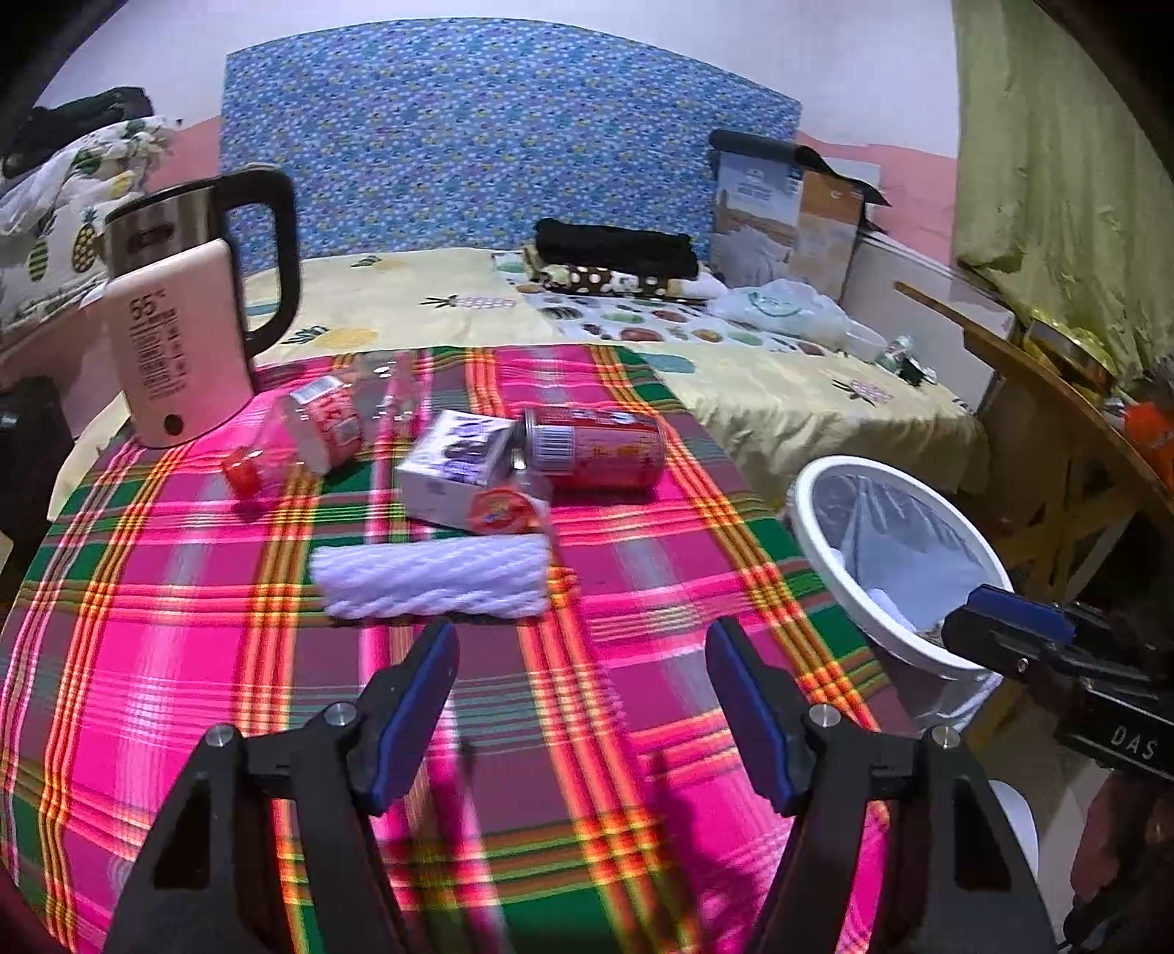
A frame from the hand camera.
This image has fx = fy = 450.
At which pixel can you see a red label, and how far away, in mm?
column 316, row 434, 238 mm

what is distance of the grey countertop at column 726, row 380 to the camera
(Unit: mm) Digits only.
No grey countertop in view.

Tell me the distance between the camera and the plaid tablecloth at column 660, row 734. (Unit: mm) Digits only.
172

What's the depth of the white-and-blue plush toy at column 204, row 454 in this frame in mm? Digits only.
No white-and-blue plush toy in view.

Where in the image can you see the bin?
column 891, row 557

